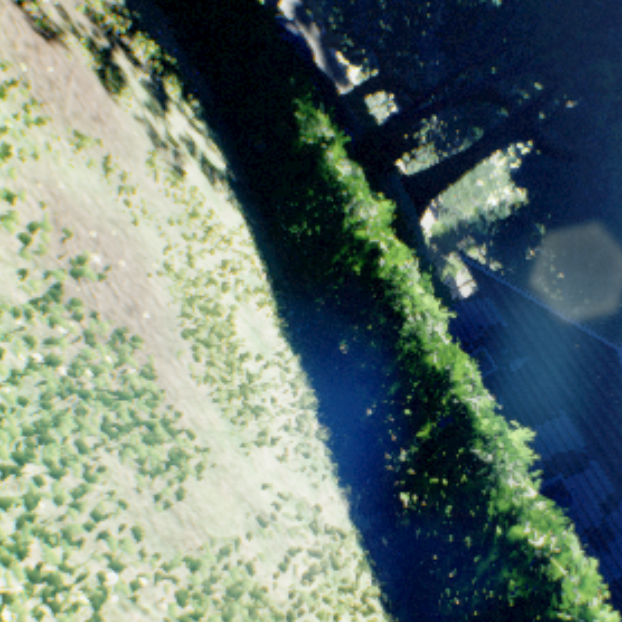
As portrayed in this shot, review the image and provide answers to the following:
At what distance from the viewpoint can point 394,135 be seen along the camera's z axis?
3234cm

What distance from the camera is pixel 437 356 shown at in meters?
12.1

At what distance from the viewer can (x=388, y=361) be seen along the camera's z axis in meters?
12.6

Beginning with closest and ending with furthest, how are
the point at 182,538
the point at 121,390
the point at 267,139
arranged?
the point at 182,538 → the point at 121,390 → the point at 267,139

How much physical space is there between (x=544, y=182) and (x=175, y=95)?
42886mm

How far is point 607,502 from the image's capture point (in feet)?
53.3

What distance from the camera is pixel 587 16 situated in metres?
41.5

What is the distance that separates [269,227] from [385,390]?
6.03 metres

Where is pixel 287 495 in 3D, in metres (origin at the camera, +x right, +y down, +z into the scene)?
(-0.22, 2.10, 8.03)

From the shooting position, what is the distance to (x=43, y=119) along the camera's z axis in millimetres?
8838

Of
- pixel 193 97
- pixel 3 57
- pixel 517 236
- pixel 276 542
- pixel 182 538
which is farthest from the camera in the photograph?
pixel 517 236

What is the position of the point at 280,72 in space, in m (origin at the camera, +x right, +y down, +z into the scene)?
(-0.56, -6.26, 20.73)

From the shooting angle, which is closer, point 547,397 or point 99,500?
point 99,500

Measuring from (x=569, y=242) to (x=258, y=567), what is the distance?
54.0m

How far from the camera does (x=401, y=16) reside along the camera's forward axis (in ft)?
251

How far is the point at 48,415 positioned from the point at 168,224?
5.52m

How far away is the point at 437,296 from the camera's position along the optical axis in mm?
33047

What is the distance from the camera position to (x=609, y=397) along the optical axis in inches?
703

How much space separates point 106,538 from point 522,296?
17.8 m

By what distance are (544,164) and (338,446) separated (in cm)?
5026

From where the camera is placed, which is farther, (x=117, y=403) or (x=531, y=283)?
(x=531, y=283)

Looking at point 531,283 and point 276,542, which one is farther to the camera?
point 531,283

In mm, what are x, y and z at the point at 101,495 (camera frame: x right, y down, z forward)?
(-1379, 1294, 5134)
